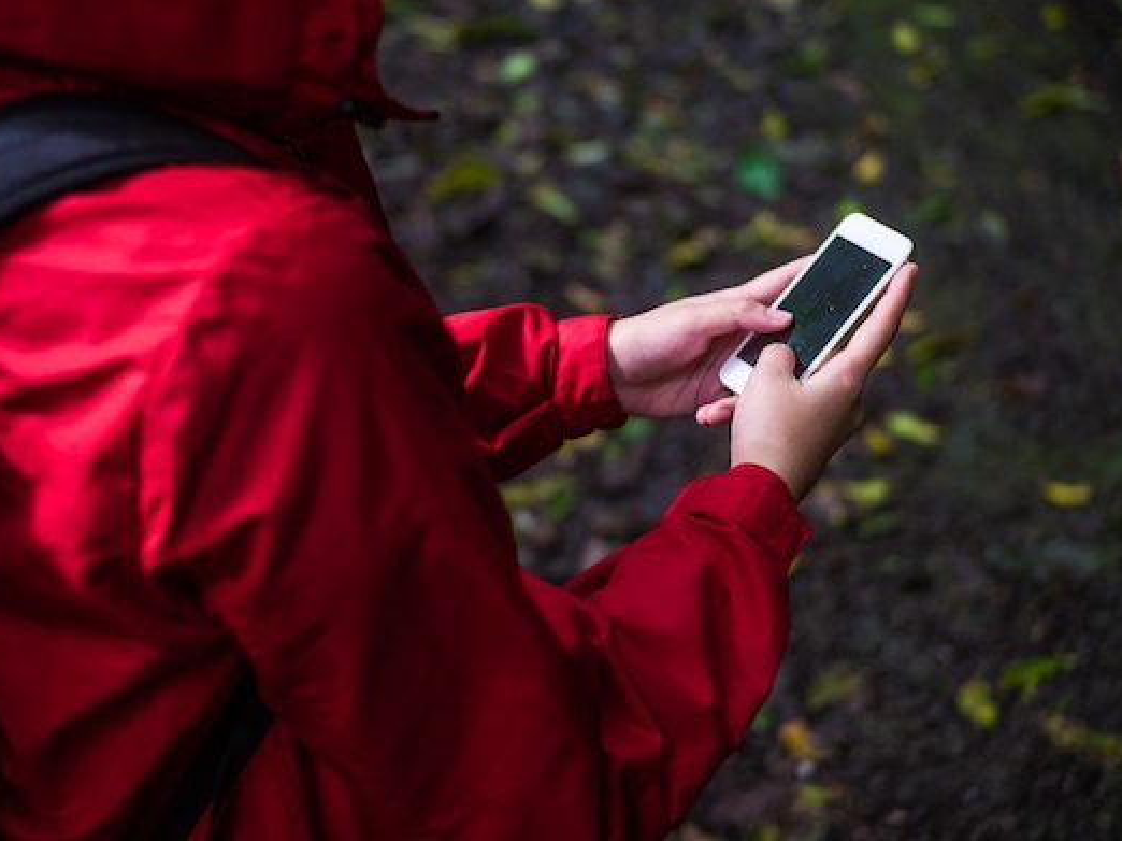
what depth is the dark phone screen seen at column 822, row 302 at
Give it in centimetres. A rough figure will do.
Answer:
112
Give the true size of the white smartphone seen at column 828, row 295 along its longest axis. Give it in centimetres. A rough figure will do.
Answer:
11
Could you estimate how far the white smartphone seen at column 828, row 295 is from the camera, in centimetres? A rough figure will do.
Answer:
112
